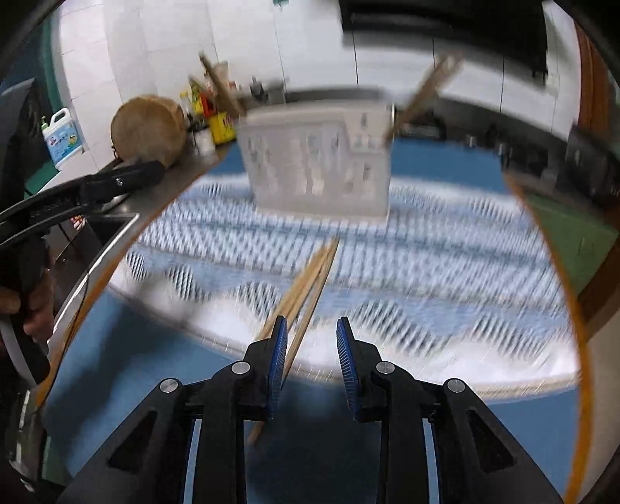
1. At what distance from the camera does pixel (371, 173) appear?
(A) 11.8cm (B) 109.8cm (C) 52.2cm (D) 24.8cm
D
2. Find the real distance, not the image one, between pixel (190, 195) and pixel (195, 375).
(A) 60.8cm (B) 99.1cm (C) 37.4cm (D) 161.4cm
C
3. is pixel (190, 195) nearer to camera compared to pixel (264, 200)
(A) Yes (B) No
B
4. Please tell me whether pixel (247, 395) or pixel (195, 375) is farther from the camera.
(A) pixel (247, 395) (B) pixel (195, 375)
B
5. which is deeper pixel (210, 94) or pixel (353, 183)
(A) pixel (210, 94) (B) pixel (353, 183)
A
